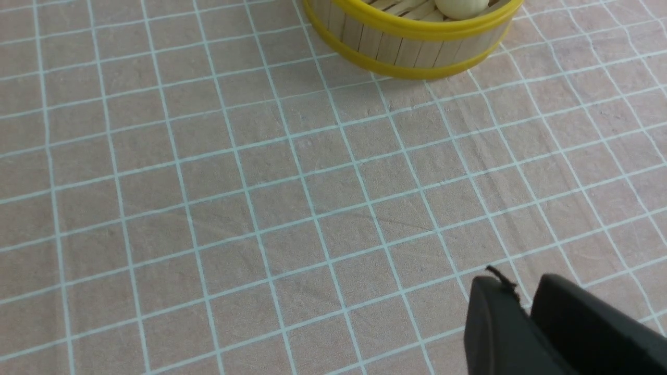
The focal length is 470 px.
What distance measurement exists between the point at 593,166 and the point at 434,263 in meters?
0.20

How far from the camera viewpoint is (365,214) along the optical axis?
1.325ft

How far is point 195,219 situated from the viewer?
383mm

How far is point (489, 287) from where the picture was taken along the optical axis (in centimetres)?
10.6

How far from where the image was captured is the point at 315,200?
40.3cm

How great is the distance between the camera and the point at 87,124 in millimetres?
406

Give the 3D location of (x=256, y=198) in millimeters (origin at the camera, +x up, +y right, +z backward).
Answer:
(-4, -68, -397)

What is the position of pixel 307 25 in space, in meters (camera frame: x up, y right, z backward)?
(0.172, -0.031, -0.484)

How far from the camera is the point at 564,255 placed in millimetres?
413

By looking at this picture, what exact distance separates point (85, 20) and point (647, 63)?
0.59 meters

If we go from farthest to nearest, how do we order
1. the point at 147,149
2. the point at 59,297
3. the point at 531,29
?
the point at 531,29 → the point at 147,149 → the point at 59,297

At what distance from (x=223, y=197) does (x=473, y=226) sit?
0.711ft

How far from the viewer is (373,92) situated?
0.46 m

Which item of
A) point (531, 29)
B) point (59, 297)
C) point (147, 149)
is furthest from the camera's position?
point (531, 29)

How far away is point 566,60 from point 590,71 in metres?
0.03

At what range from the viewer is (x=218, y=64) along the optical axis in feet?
1.48

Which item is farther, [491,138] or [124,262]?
[491,138]

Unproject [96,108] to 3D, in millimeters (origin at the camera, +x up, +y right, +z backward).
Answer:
(75, -211, -414)

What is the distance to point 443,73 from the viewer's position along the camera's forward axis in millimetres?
469

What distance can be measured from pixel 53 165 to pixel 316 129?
8.68 inches

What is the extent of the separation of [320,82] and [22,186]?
0.879ft

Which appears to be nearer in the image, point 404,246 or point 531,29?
point 404,246

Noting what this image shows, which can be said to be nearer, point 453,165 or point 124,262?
point 124,262
